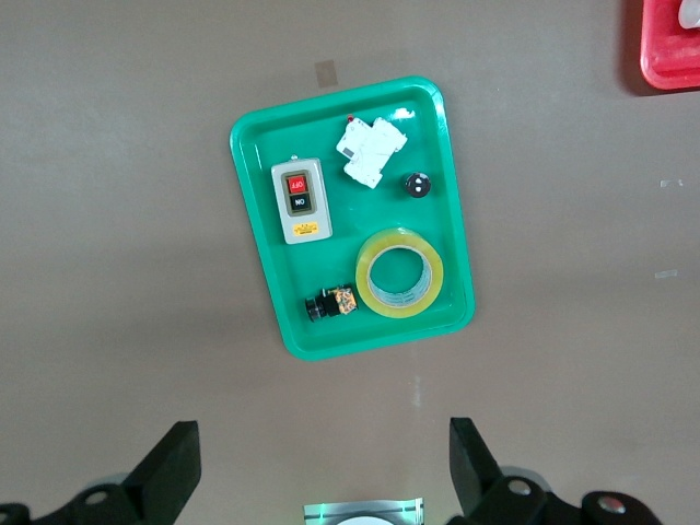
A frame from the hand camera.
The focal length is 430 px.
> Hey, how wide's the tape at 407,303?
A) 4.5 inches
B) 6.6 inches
A
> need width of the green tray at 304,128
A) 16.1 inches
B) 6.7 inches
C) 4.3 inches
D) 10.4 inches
D
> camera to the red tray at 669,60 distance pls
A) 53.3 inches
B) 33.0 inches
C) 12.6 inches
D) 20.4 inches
D
